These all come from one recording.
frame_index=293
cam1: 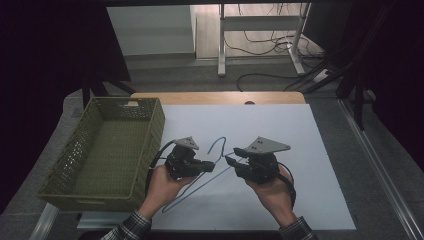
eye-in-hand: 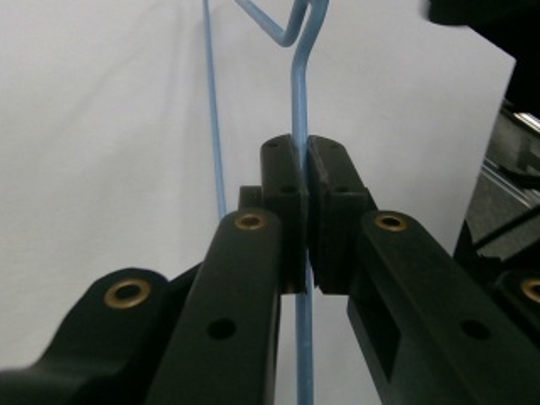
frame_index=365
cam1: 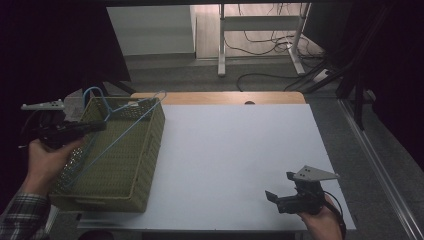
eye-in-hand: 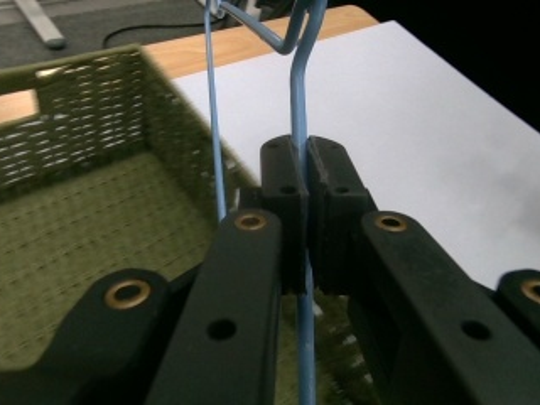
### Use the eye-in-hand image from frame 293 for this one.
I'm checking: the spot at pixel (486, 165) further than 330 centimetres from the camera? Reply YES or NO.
NO

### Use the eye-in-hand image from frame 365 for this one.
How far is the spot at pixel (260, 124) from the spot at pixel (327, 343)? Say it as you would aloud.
twenty-eight centimetres

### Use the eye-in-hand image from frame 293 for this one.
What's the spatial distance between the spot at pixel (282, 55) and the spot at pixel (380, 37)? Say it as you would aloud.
twelve centimetres

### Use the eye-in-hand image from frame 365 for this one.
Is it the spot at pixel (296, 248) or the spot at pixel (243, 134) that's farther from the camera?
the spot at pixel (243, 134)

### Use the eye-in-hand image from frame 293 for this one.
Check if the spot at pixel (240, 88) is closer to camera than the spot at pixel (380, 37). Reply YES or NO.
YES

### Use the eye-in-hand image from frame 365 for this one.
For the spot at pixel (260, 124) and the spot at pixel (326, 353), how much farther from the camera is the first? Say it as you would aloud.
seventeen centimetres

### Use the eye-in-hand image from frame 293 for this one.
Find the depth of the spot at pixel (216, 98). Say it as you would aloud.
twenty-seven centimetres

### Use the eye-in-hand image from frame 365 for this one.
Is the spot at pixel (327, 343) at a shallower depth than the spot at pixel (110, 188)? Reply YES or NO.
YES

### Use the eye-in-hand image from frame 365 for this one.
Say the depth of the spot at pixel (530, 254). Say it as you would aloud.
forty-five centimetres

